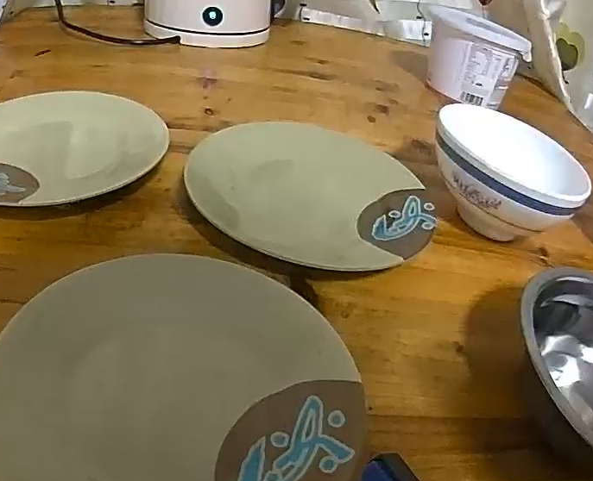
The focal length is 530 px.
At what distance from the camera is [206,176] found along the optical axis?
304mm

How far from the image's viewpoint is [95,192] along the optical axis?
0.269m

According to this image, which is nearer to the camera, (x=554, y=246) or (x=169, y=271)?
(x=169, y=271)

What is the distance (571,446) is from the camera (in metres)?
0.191

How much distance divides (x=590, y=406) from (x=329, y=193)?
198mm

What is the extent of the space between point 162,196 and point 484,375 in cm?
20.5

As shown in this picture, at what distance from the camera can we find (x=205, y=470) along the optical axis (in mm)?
176

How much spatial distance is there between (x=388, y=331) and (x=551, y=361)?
0.311 feet

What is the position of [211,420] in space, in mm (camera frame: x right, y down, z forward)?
(-31, 69, 193)

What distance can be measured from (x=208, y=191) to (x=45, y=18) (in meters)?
0.474

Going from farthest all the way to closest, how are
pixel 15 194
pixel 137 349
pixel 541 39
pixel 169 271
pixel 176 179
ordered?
pixel 541 39
pixel 176 179
pixel 15 194
pixel 169 271
pixel 137 349

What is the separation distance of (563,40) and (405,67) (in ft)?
1.214

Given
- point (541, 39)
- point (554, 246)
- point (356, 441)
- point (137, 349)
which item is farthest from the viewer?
point (541, 39)

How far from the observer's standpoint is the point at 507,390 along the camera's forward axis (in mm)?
244

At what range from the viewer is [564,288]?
10.32 inches

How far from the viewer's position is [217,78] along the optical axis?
0.470m

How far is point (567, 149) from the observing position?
1.790ft

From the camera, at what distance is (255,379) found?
0.212 metres

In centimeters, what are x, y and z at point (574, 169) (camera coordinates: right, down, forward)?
(19.9, -5.5, 33.7)

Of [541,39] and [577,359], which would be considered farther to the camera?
[541,39]

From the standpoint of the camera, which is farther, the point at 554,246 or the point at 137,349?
the point at 554,246

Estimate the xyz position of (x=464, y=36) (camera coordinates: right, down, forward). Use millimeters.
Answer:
(182, -210, 502)

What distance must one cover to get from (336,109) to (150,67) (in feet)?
0.579
